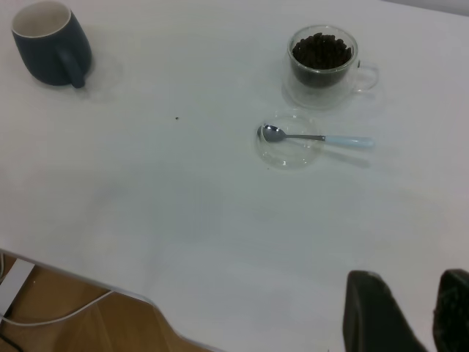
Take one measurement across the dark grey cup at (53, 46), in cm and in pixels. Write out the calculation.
Real size ≈ 8.8 cm
Endpoints: (23, 59), (84, 34)
Size in the image = sqrt((84 - 23)^2 + (59 - 34)^2) = 66 px
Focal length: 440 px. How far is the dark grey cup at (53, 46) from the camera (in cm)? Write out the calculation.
Depth = focal length * real size / size in the image = 440 * 8.8 / 66 = 58.7 cm
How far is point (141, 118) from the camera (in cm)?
60.2
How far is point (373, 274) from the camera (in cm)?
47.8
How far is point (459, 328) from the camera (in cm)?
11.6
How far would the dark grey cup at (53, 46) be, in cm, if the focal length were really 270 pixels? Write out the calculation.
Depth = focal length * real size / size in the image = 270 * 8.8 / 66 = 36.0 cm
